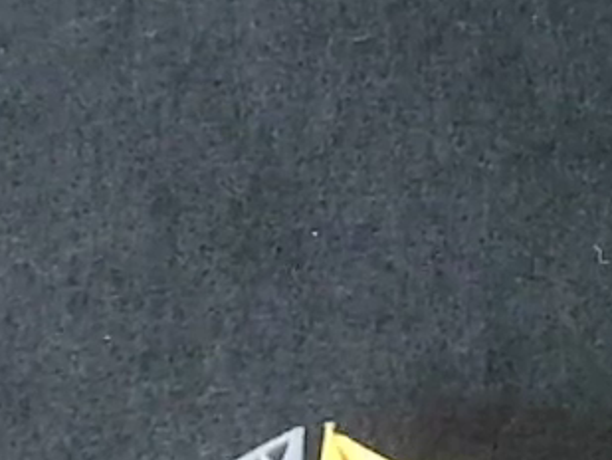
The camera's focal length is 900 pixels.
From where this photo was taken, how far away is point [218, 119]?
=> 15.8 centimeters
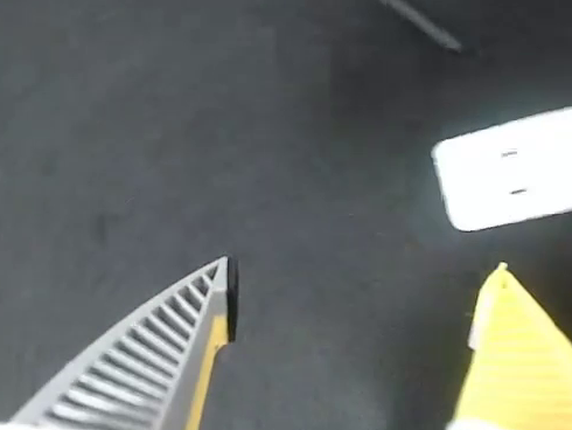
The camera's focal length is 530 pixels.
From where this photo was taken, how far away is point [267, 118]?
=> 19.5 centimeters
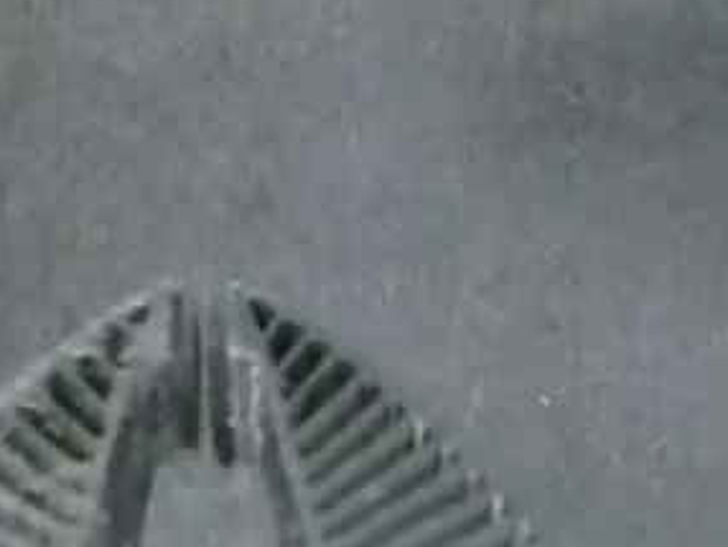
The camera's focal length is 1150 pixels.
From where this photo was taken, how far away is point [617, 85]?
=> 19.2 centimeters
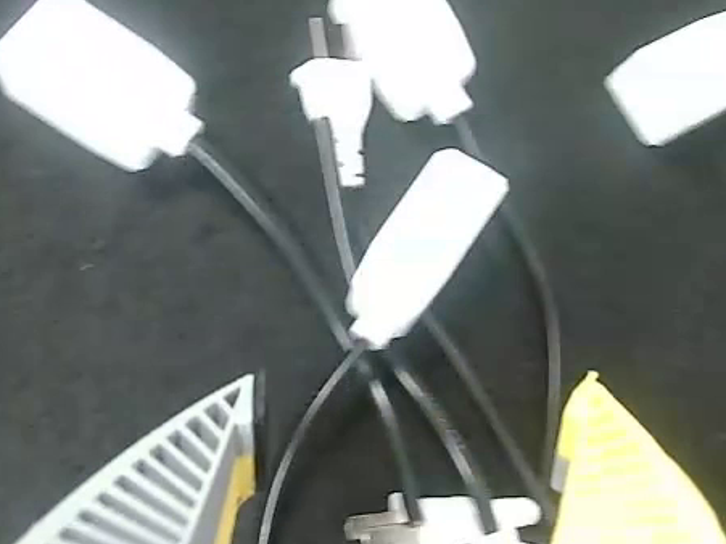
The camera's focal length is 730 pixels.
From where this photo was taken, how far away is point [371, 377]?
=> 21.5 centimeters
